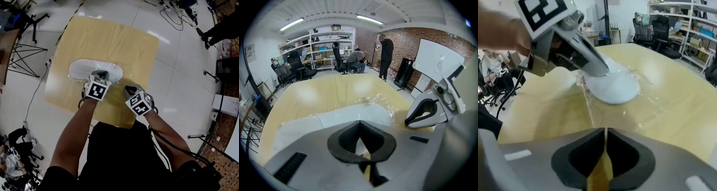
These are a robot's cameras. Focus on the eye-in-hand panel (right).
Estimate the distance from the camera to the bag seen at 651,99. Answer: I'd say 15.0 centimetres.
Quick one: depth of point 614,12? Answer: The camera is 198.2 centimetres from point 614,12.
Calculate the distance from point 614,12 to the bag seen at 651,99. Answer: approx 340.1 centimetres
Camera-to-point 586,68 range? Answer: The depth is 14.2 centimetres.
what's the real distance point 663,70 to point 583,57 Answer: ~25.6 centimetres
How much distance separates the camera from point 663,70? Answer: Estimated at 21.3 centimetres.
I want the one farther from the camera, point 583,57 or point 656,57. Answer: Point 656,57 is deeper.
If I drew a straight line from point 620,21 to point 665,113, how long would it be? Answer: Approximately 349.0 centimetres.
